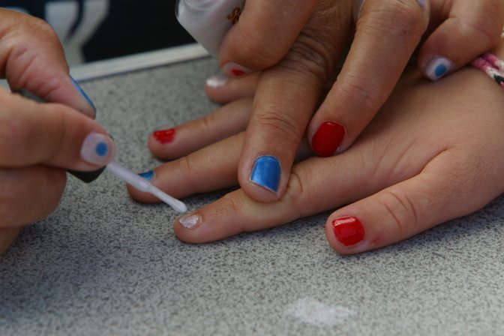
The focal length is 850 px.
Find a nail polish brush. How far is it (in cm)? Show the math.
Position in the image: (119, 173)
Opposite edges: (16, 92), (185, 211)
Size in pixels = sqrt((185 - 16)**2 + (211 - 92)**2) = 207 px
Real size ~ 6.3 cm
Depth = focal length * real size / size in pixels = 850 * 6.3 / 207 = 25.9 cm
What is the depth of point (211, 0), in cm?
27.7
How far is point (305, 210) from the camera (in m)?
0.276
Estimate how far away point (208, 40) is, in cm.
29.5
